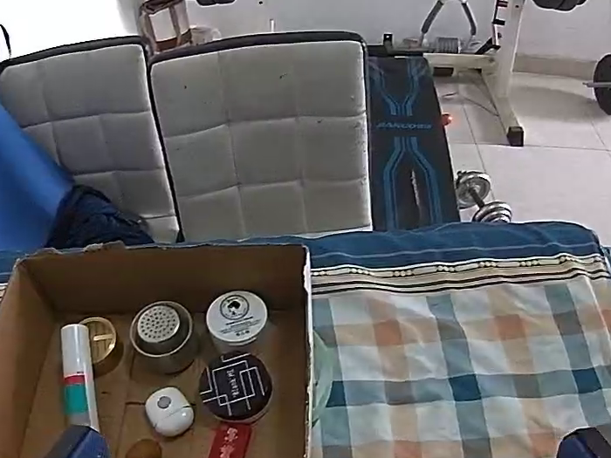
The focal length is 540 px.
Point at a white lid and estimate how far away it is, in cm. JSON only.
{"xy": [236, 319], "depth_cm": 56.6}
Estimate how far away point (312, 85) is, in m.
0.903
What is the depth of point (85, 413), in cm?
49.8
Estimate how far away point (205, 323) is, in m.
0.613
